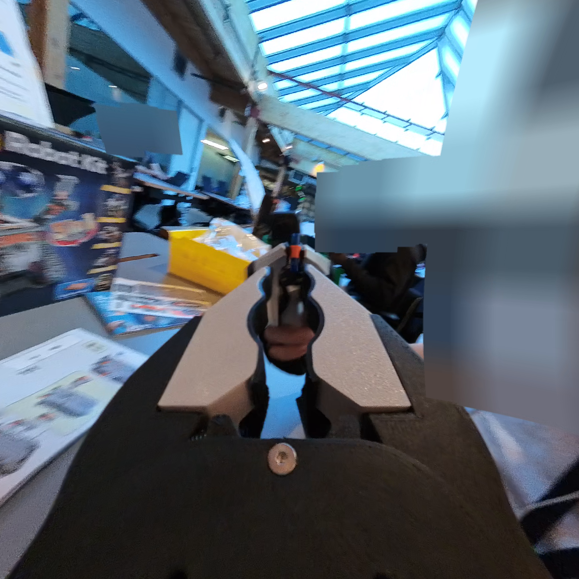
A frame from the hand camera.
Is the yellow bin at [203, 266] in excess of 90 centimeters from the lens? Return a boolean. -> false
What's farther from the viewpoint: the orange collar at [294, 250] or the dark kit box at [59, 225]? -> The dark kit box is the more distant one.
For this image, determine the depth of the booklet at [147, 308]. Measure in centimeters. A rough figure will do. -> That's 42 centimeters.
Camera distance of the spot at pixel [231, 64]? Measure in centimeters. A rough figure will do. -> I'd estimate 461 centimeters.
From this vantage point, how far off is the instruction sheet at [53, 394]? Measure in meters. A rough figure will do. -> Around 0.23 meters.
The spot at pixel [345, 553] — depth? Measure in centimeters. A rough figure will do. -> Approximately 4 centimeters.
